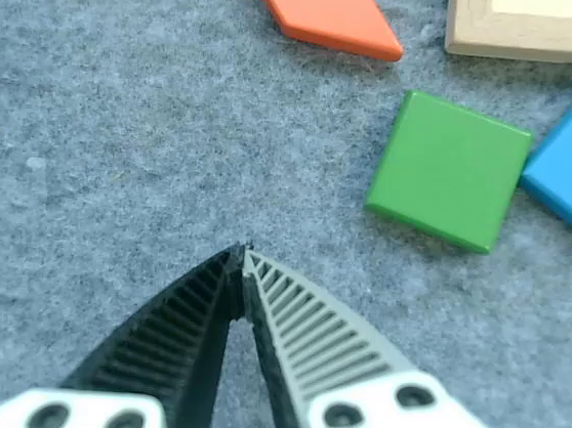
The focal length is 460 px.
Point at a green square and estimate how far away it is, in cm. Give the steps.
Location: (449, 169)
Edges: (386, 147), (510, 195)
Apparent span = √((510 − 386)² + (195 − 147)²) = 133 px
Physical span ≈ 3.5 cm
Depth = focal length × physical span / apparent span = 460 × 3.5 / 133 = 12.1 cm
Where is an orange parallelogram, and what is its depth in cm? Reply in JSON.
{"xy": [320, 1], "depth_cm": 13.1}
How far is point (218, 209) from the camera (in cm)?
13.8
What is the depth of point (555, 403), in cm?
12.6
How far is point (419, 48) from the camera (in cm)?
13.7
